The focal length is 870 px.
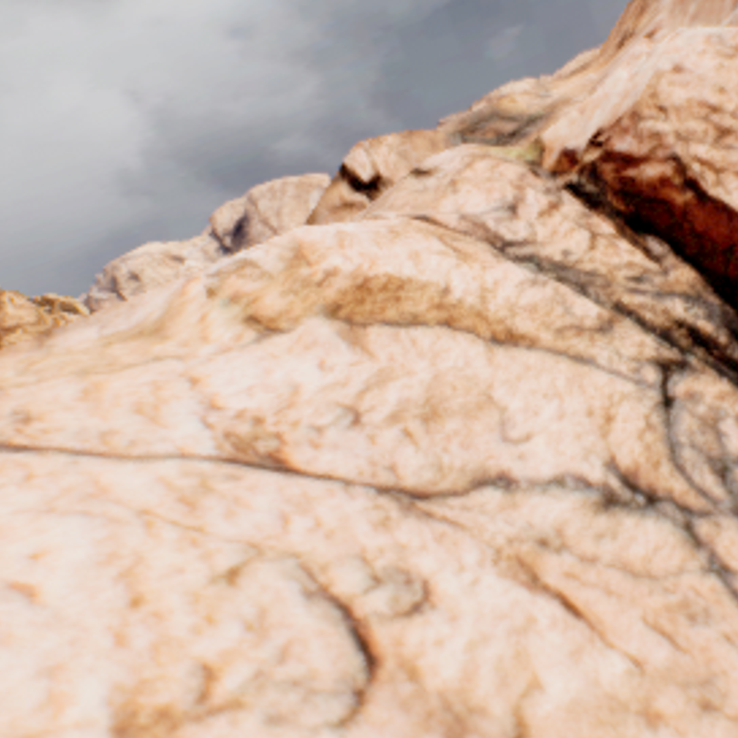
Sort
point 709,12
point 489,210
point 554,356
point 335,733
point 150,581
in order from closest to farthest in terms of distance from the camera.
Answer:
point 335,733, point 150,581, point 554,356, point 489,210, point 709,12

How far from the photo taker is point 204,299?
12.0 metres

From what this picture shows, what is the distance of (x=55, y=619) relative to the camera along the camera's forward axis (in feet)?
22.7

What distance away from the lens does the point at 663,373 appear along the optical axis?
1287 cm

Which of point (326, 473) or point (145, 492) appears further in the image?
point (326, 473)

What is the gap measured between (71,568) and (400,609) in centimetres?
269

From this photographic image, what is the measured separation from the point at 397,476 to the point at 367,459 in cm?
40

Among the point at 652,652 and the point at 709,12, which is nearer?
the point at 652,652

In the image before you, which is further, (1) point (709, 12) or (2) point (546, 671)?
(1) point (709, 12)

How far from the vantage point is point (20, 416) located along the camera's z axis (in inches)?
390

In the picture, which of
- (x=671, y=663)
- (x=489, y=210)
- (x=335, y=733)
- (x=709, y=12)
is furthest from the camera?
(x=709, y=12)

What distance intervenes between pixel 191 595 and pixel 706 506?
6.62m

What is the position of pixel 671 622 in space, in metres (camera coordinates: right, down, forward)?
(3.11, 2.53, 8.87)

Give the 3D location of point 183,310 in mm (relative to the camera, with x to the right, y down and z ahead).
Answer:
(-2345, -849, 11937)

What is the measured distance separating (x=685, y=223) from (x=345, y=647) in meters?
9.76

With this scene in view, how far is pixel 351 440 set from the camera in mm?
10346

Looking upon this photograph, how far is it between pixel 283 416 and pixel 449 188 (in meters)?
7.07

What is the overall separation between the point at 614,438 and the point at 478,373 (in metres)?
2.01

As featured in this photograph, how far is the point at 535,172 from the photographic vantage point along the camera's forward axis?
52.7 feet

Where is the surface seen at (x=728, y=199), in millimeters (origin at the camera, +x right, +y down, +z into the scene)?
(5873, -2761, 13212)

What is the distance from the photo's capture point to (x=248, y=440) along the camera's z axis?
9846 mm

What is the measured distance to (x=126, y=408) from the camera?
10.4 meters

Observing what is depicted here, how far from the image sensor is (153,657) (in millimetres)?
6841
